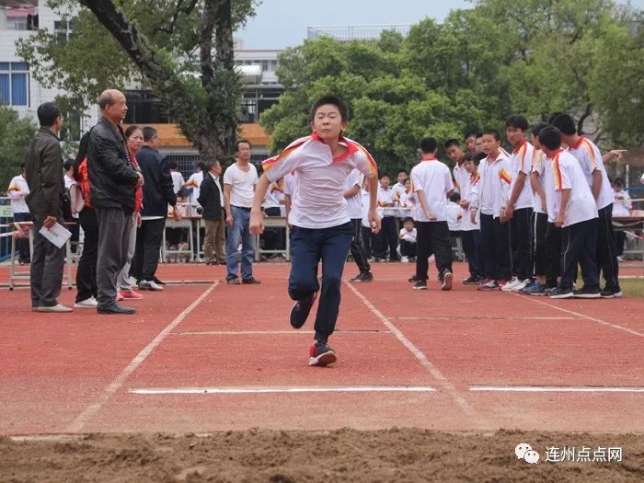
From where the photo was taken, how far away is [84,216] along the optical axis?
13.1 meters

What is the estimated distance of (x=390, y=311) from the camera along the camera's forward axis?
12.8m

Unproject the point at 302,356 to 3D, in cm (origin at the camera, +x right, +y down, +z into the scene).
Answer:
(-14, 84, 891)

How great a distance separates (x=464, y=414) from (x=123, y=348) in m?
3.70

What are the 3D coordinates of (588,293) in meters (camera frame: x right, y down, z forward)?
(3.13, 0.62, 14.41)

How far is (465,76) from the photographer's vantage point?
63.0 meters

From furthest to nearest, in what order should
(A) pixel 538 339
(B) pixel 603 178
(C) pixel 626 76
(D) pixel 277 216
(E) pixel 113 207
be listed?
(C) pixel 626 76, (D) pixel 277 216, (B) pixel 603 178, (E) pixel 113 207, (A) pixel 538 339

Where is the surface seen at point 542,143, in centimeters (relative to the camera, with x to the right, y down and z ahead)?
(253, -112, 1408)

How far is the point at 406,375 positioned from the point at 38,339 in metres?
3.65

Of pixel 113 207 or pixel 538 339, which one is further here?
pixel 113 207

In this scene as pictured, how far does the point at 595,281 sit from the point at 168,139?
5348 cm

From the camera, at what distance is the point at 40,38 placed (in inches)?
1545

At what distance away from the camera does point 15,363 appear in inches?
340

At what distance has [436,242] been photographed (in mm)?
16266

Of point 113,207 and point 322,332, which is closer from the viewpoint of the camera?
point 322,332

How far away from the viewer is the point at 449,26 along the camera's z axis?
207 feet

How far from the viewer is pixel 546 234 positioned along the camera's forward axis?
48.8 ft

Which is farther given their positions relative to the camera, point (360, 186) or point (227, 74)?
point (227, 74)

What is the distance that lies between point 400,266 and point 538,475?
2012 cm

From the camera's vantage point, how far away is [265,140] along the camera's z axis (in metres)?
71.9

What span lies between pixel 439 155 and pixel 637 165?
34.2 ft

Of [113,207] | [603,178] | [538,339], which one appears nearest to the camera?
[538,339]

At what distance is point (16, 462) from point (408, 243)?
75.0ft
